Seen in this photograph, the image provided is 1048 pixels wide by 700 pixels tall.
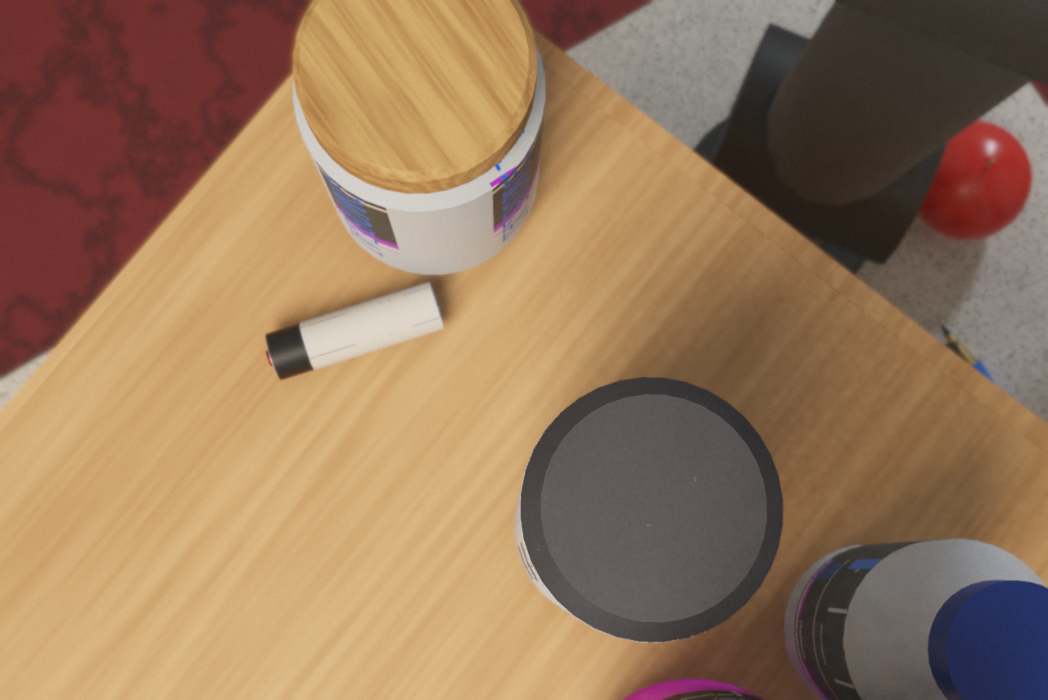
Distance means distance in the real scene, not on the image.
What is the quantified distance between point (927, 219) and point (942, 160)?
0.04 m

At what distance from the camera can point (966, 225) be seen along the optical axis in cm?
85.0

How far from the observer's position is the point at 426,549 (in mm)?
415

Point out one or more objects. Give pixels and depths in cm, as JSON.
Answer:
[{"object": "can", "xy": [649, 510], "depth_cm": 28.4}, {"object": "jar", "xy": [422, 124], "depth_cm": 32.9}]

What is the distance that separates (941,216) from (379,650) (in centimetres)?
55.4

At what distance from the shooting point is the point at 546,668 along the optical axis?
410 millimetres

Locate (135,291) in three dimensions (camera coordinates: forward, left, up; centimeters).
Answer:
(42.5, 11.5, 1.7)

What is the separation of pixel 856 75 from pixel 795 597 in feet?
0.68

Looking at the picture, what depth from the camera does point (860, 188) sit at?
66.2 centimetres

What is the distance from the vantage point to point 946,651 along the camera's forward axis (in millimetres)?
292

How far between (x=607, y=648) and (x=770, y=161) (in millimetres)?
364

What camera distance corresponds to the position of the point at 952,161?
84.1 cm

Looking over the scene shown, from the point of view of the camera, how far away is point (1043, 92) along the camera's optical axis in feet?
5.77

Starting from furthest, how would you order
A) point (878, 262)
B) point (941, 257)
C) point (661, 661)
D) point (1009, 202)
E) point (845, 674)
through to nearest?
point (941, 257), point (1009, 202), point (878, 262), point (661, 661), point (845, 674)

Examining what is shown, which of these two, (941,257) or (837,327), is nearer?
(837,327)

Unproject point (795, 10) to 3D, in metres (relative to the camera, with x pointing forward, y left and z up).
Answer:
(0.920, -0.174, 0.218)

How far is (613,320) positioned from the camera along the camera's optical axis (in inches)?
16.76

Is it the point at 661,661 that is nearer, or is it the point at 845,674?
the point at 845,674
